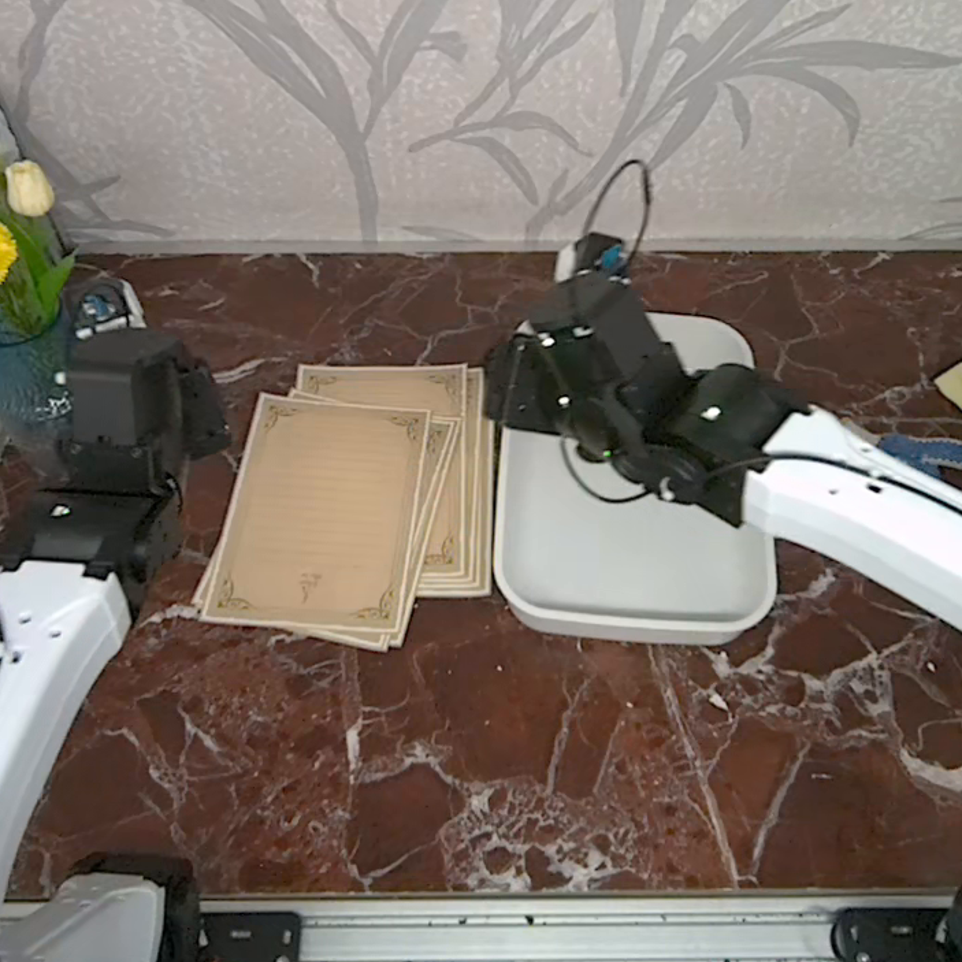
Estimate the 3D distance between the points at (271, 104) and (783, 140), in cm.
58.3
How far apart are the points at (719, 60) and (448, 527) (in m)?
0.57
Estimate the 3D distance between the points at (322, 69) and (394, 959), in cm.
83.3
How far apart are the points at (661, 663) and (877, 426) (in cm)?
36.5
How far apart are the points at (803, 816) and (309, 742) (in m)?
0.42
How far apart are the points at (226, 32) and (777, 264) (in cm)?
68.8
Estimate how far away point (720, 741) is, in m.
0.86
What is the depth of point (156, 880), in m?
0.65
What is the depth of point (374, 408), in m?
1.09
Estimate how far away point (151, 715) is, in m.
0.88
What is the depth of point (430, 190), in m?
1.21
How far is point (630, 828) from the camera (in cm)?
82.0
